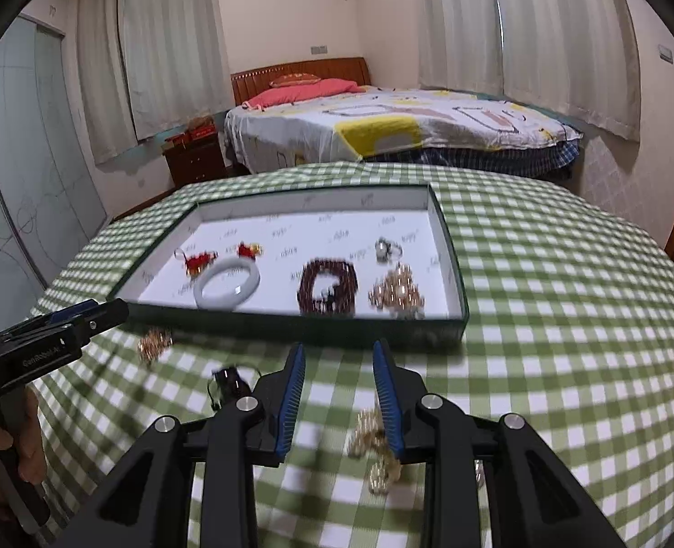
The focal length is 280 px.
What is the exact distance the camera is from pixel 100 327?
0.447 ft

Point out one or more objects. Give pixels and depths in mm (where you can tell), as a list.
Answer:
- green checked tablecloth [550, 289]: 202 mm
- gold chain [375, 443]
- box [455, 285]: 190 mm

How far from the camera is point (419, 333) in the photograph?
0.164 m

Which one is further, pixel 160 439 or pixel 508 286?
pixel 508 286

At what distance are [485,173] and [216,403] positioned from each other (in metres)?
0.580

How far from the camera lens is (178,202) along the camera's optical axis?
49.5cm

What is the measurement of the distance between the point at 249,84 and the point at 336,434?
2662 millimetres

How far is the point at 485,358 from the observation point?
0.165m

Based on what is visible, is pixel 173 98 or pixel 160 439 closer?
pixel 160 439

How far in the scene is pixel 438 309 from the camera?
20.3 cm

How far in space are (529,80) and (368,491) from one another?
1858 mm

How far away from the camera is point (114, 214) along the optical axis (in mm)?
1972

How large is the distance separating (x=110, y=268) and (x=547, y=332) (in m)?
0.559

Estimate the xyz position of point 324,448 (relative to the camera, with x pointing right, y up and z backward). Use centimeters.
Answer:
(-0.7, -9.9, -13.5)

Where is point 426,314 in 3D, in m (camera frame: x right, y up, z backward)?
(0.068, -0.030, -0.201)

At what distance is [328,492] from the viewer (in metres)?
0.114

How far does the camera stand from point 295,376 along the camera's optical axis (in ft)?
0.317

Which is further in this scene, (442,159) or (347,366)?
(442,159)
